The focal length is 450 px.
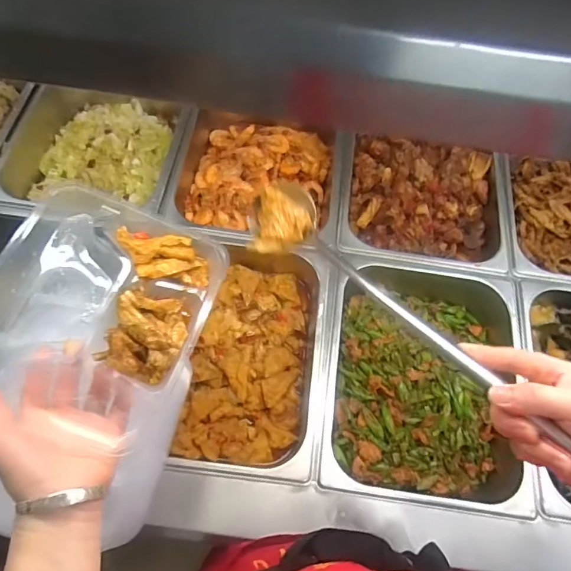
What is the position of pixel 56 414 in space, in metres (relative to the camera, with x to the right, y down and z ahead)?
(-0.199, 0.112, 0.393)

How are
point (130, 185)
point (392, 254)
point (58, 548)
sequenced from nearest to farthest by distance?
point (58, 548) → point (392, 254) → point (130, 185)

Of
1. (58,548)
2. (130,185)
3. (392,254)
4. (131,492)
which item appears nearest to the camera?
(58,548)

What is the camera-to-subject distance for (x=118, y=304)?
1.267ft

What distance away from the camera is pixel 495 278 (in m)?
0.671

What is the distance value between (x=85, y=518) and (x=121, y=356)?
0.120 meters

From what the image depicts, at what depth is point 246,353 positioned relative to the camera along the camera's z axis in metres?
0.619

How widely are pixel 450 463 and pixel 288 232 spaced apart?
38.1 cm

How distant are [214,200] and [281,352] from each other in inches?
11.00

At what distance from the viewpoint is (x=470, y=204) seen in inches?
29.85

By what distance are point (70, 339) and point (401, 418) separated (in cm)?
41.3

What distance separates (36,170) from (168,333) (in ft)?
1.856

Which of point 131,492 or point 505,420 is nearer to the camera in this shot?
point 505,420

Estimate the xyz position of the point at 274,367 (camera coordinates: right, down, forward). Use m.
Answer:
(-0.016, 0.113, 0.626)

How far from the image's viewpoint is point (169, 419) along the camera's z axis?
0.519 meters

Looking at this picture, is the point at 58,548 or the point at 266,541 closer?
the point at 58,548

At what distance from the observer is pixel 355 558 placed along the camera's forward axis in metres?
0.406

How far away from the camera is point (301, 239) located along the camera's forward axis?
0.483 m

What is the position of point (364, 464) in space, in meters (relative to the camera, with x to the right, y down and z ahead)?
(0.102, 0.230, 0.583)

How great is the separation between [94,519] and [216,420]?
279 mm

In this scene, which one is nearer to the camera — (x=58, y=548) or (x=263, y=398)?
(x=58, y=548)

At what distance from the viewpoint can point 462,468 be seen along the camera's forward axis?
61.1cm

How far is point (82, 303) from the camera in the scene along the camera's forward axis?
41.6 cm
